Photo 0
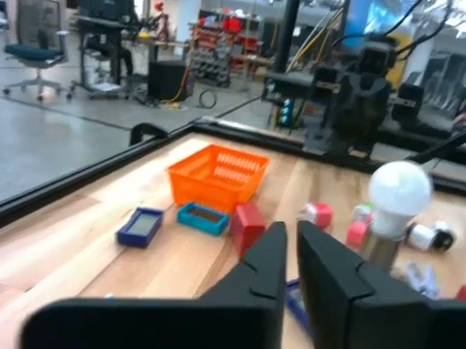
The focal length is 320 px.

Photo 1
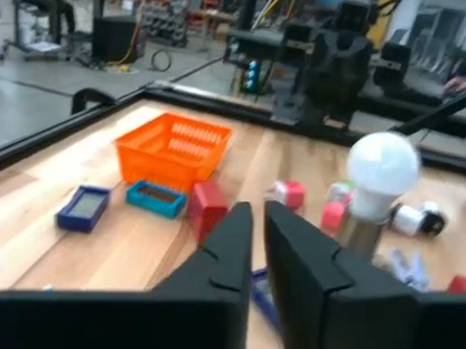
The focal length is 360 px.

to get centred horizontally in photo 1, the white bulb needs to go left.
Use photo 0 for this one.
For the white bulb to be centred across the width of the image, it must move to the left.
